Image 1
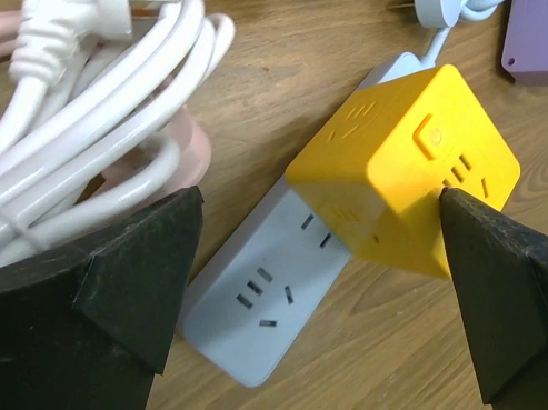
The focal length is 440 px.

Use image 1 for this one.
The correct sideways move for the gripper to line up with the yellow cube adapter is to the right.
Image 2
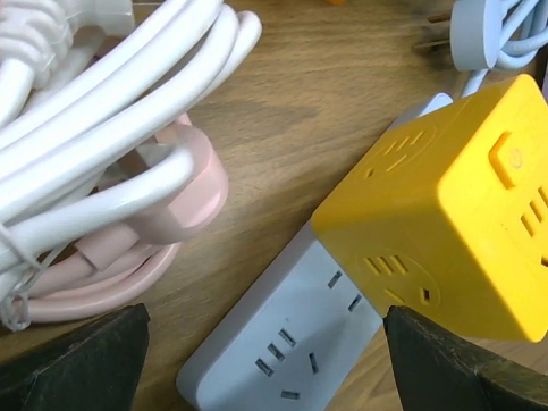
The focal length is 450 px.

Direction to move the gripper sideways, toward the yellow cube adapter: right.
